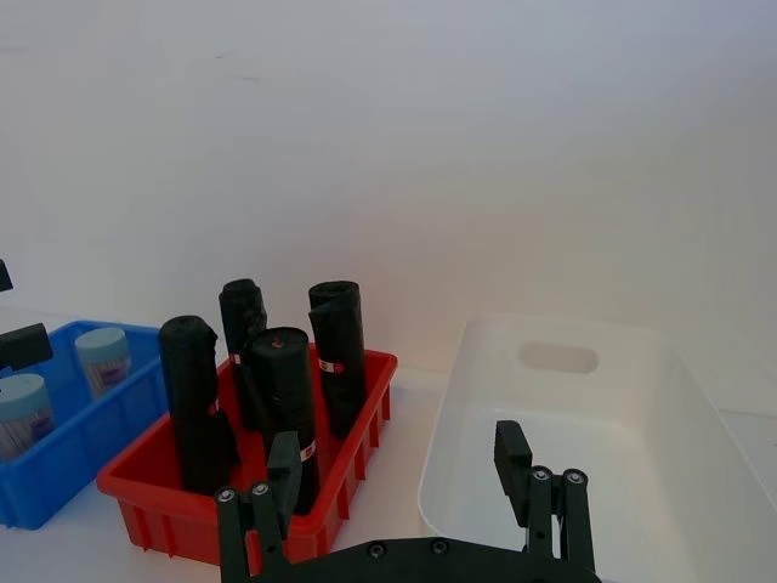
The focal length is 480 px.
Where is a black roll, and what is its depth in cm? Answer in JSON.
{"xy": [335, 303], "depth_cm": 42.5}
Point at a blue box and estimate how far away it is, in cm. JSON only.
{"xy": [39, 482], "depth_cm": 38.0}
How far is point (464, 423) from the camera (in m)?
0.493
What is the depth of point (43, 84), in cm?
61.2
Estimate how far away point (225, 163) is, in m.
0.584
